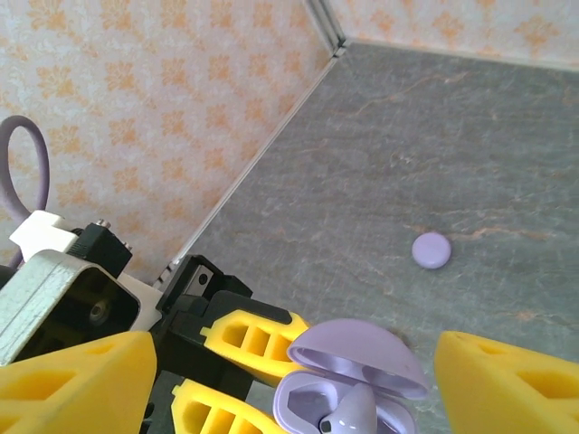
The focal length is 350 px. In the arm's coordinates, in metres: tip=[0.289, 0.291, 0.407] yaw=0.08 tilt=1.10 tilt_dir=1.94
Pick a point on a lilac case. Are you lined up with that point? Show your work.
Lilac case: pixel (342, 353)
Spot straight below the gripper: (337, 363)
Error right in the image ≈ 0.003 m
Error up in the image ≈ 0.003 m
Image right, in the arm's axes = (cos(yaw), sin(yaw)) = (cos(0.08), sin(0.08)) = (0.997, 0.080)
Image up, in the arm's axes = (-sin(yaw), cos(yaw)) = (-0.080, 0.997)
Move = error right · image right + error up · image up = 0.003 · (0.997, 0.080) + 0.003 · (-0.080, 0.997) = (0.003, 0.003) m
Target = tip + move = (0.289, 0.291) + (0.003, 0.003) = (0.292, 0.294) m
Length of the move = √(0.003² + 0.003²) = 0.004 m
Lined up (within 0.02 m)? 0.004 < 0.02, so yes
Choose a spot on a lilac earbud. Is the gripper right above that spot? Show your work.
Lilac earbud: pixel (355, 415)
Spot straight below the gripper: (337, 363)
Error right in the image ≈ 0.002 m
Error up in the image ≈ -0.014 m
Image right, in the arm's axes = (cos(yaw), sin(yaw)) = (cos(0.08), sin(0.08)) = (0.997, 0.080)
Image up, in the arm's axes = (-sin(yaw), cos(yaw)) = (-0.080, 0.997)
Move = error right · image right + error up · image up = 0.002 · (0.997, 0.080) + (-0.014) · (-0.080, 0.997) = (0.003, -0.014) m
Target = tip + move = (0.289, 0.291) + (0.003, -0.014) = (0.292, 0.277) m
Length of the move = √(0.003² + (-0.014)²) = 0.014 m
Lined up (within 0.02 m)? 0.014 < 0.02, so yes
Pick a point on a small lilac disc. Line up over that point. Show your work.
Small lilac disc: pixel (431, 248)
Spot straight below the gripper: (337, 363)
Error right in the image ≈ 0.002 m
Error up in the image ≈ 0.193 m
Image right, in the arm's axes = (cos(yaw), sin(yaw)) = (cos(0.08), sin(0.08)) = (0.997, 0.080)
Image up, in the arm's axes = (-sin(yaw), cos(yaw)) = (-0.080, 0.997)
Move = error right · image right + error up · image up = 0.002 · (0.997, 0.080) + 0.193 · (-0.080, 0.997) = (-0.013, 0.193) m
Target = tip + move = (0.289, 0.291) + (-0.013, 0.193) = (0.276, 0.484) m
Length of the move = √((-0.013)² + 0.193²) = 0.193 m
Already lined up (within 0.02 m)? 0.193 ≥ 0.02, so no
